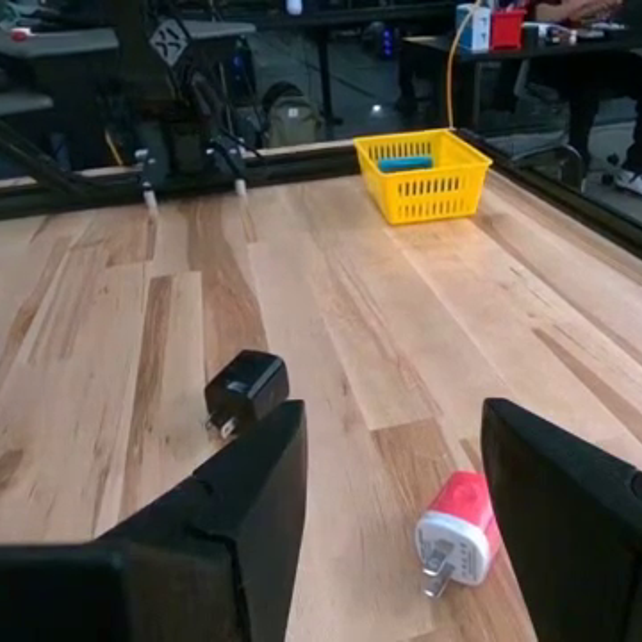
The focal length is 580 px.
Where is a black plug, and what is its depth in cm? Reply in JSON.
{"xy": [245, 391], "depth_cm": 30.9}
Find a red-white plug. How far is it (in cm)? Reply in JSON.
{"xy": [455, 534], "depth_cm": 22.0}
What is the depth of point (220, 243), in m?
0.593
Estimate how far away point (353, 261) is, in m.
0.530
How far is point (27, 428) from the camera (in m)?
0.345
